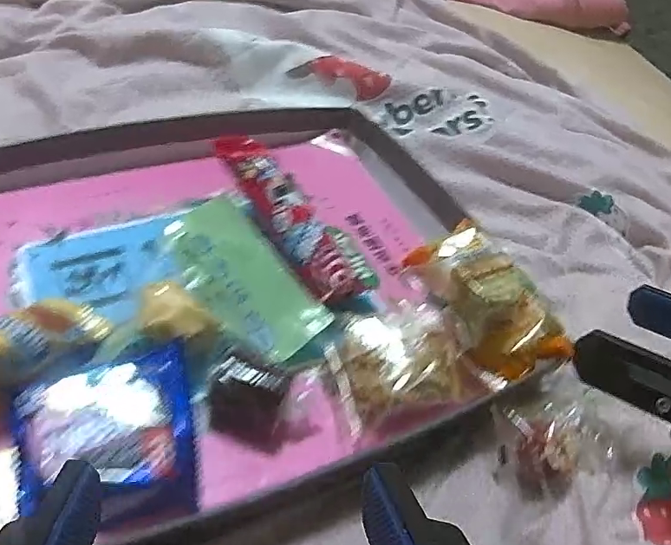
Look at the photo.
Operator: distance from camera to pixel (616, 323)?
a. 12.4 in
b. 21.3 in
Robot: a
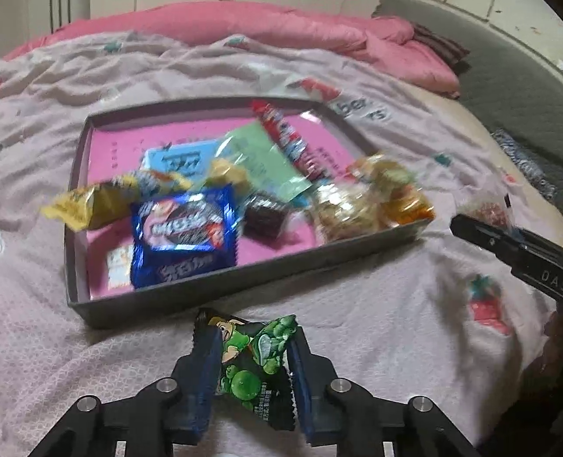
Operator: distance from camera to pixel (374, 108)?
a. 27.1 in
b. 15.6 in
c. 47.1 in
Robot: b
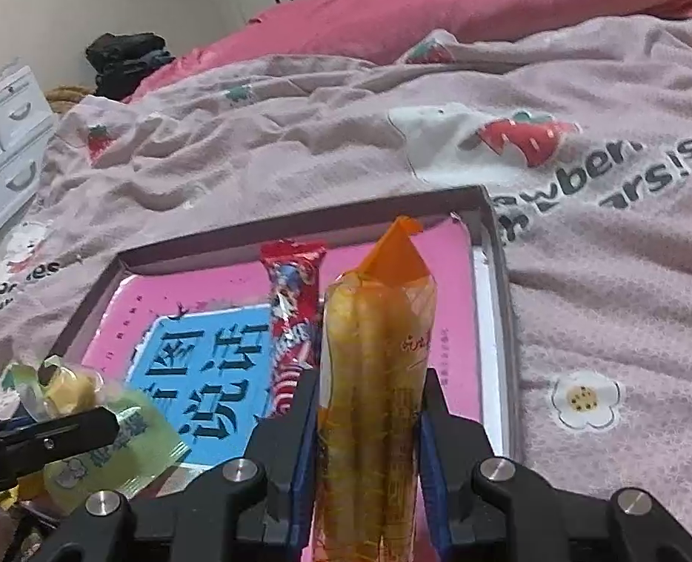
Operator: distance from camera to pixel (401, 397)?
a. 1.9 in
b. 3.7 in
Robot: b
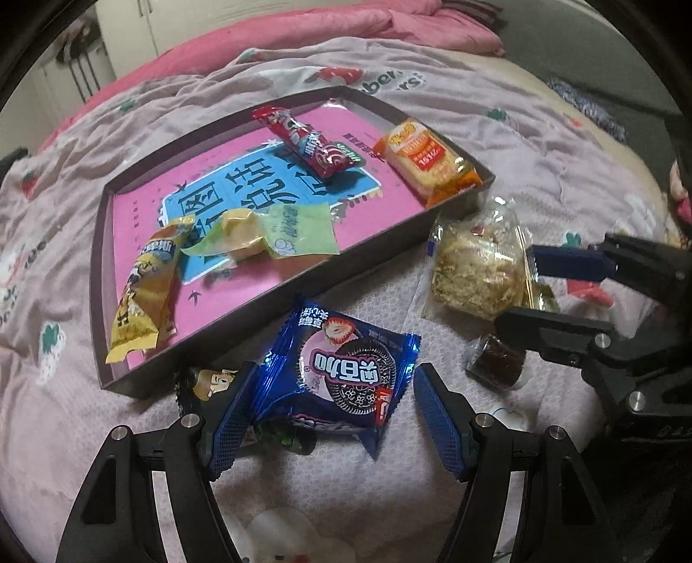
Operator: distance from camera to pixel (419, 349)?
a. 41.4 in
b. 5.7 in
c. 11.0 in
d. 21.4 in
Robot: b
